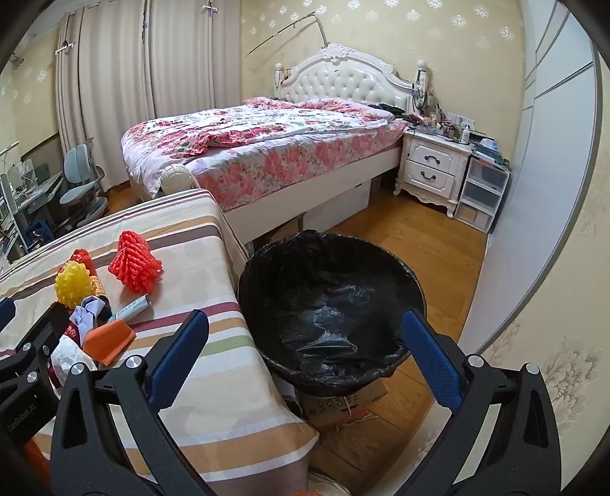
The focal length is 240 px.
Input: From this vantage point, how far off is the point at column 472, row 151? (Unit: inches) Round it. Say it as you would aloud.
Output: thirty-two inches
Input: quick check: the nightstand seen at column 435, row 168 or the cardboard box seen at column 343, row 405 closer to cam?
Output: the cardboard box
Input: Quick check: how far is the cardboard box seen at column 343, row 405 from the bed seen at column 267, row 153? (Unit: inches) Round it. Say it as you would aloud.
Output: twenty-five inches
